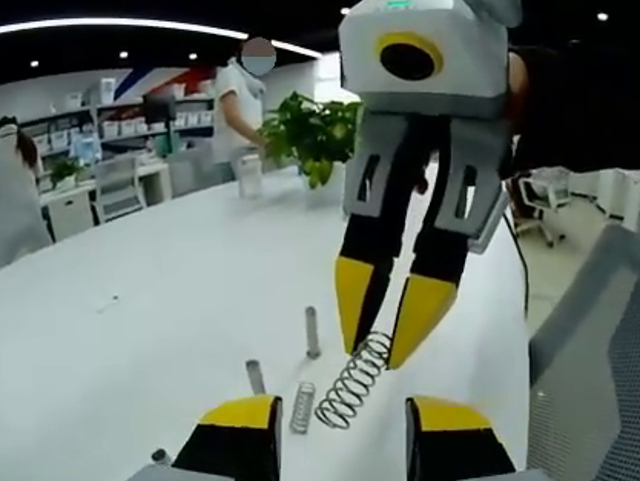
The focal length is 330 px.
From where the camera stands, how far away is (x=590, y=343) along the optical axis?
8.46 inches

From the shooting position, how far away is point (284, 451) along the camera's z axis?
0.218 meters

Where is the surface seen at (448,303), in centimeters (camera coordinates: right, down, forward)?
(5.6, 2.8, 13.4)

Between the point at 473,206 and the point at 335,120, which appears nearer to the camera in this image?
the point at 473,206

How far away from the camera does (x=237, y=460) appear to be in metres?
0.067

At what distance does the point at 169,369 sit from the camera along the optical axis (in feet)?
1.025

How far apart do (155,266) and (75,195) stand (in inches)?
100.95

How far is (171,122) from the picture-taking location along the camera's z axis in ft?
13.057

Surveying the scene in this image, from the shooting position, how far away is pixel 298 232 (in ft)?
2.396

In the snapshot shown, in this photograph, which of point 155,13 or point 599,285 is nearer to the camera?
point 599,285

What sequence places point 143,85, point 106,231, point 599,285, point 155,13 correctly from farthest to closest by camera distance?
point 143,85, point 155,13, point 106,231, point 599,285

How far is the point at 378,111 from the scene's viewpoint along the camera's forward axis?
0.536 feet

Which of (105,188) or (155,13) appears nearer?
(105,188)

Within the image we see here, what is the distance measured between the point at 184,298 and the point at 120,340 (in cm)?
12.7

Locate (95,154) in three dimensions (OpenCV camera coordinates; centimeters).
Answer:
(-318.2, -120.4, 367.1)

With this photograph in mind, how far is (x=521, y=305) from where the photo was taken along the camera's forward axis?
1.254 ft

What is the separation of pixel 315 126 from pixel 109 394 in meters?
0.788

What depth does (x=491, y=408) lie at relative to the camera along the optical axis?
0.762ft

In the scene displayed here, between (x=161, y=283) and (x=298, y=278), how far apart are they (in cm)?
24.2

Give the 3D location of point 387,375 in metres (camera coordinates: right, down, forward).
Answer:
(0.064, 0.132, 0.294)

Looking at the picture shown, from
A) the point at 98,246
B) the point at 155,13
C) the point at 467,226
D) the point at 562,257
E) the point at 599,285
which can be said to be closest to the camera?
the point at 467,226

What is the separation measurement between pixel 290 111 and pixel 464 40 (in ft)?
2.854

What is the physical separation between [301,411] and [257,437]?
203 mm
